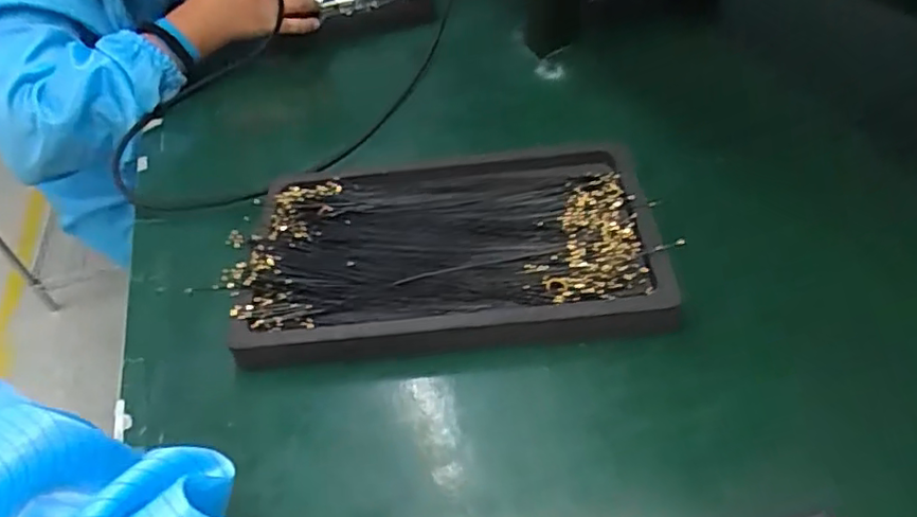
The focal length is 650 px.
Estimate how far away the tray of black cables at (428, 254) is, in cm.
40.8
